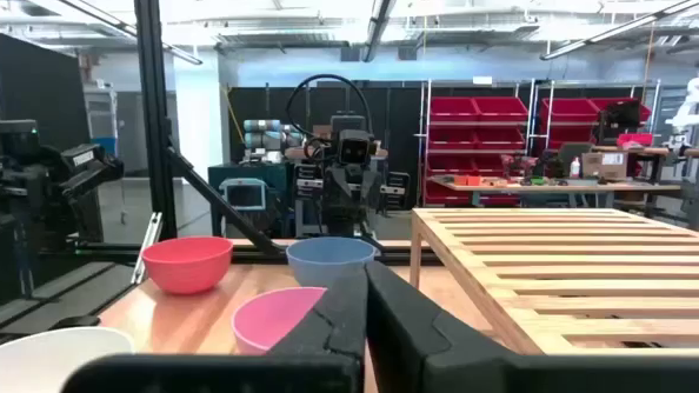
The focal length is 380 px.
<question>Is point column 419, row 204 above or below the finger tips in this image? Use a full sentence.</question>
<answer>Point column 419, row 204 appears above the finger tips in the image.</answer>
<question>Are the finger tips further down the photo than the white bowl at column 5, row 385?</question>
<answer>No.</answer>
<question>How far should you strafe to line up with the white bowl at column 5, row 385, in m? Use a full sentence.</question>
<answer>Lining my fingers up with the white bowl at column 5, row 385 takes a sideways move of 0.297 m left.</answer>
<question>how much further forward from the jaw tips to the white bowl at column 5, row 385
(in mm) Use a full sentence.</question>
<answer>The approach-axis offset between the TCP and the white bowl at column 5, row 385 is 164 mm.</answer>
